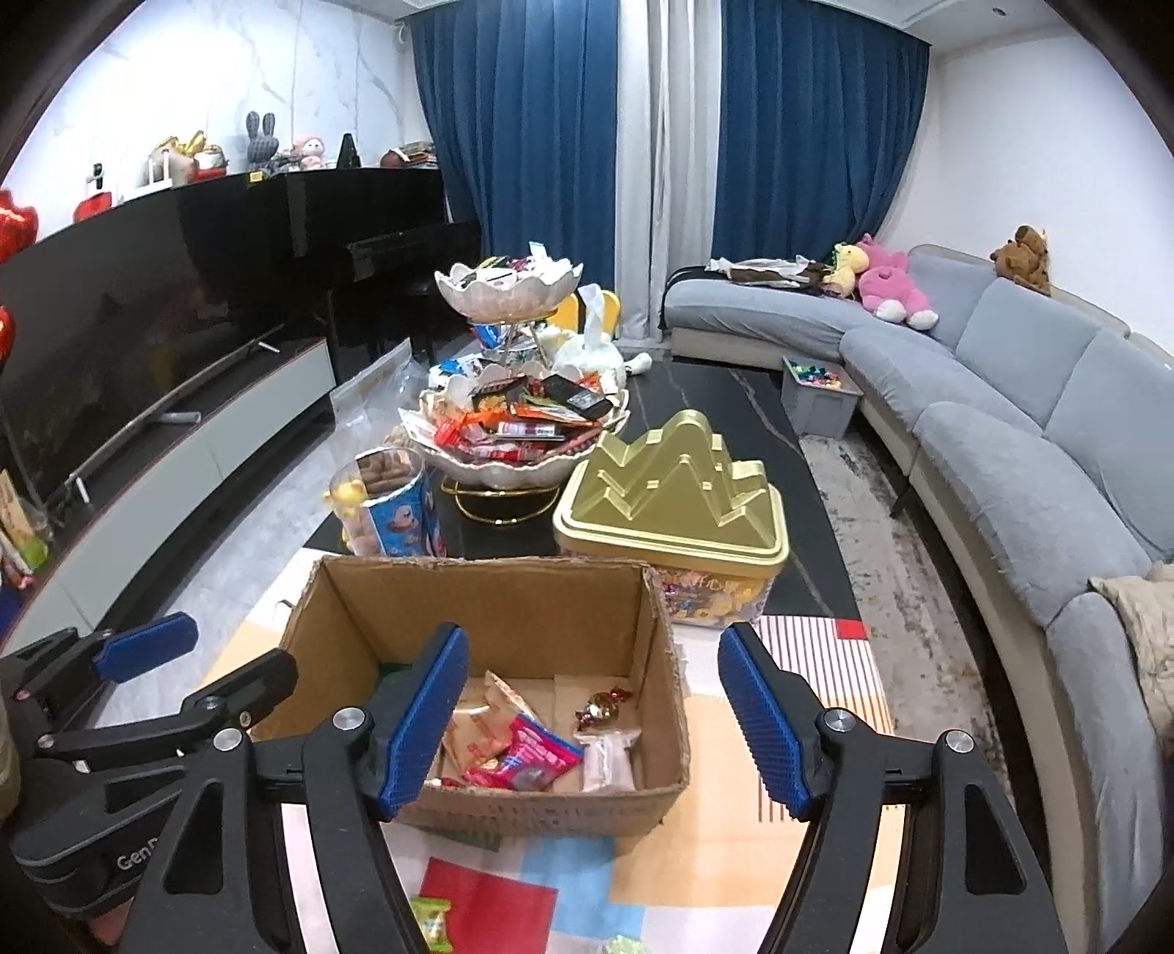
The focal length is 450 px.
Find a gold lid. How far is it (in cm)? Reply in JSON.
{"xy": [666, 498], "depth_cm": 36.4}
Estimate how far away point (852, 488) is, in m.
1.295
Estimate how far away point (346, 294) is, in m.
1.487
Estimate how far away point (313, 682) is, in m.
0.244
